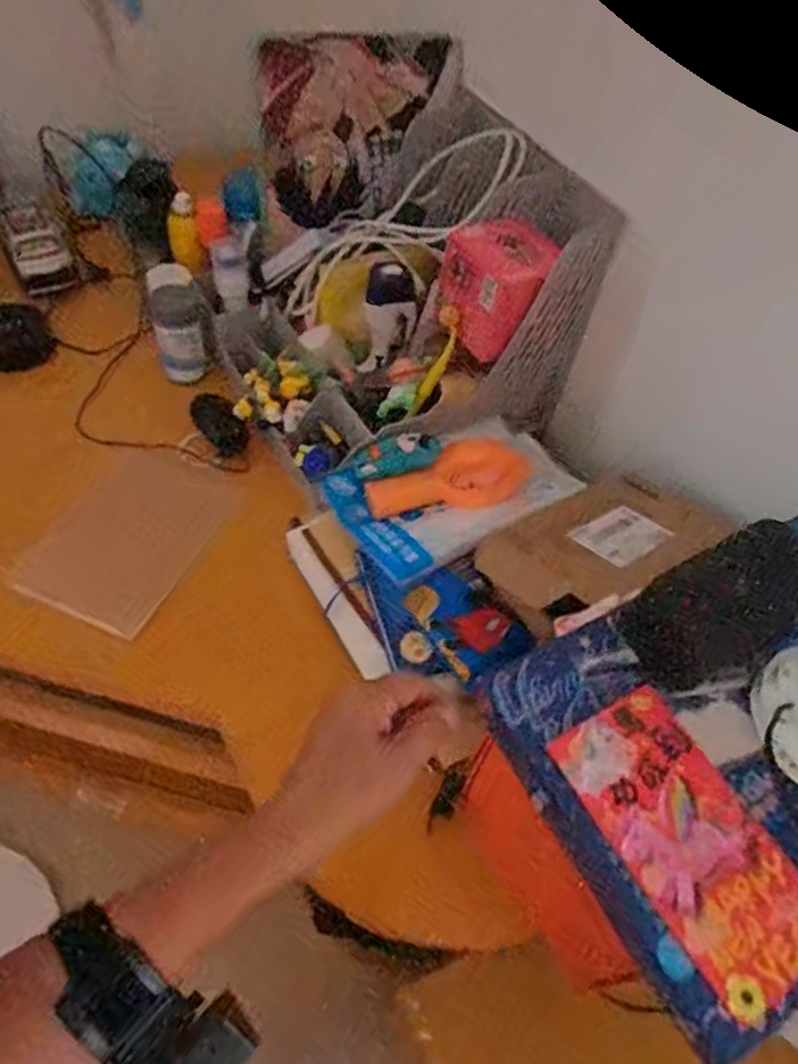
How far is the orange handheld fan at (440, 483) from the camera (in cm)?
67.9
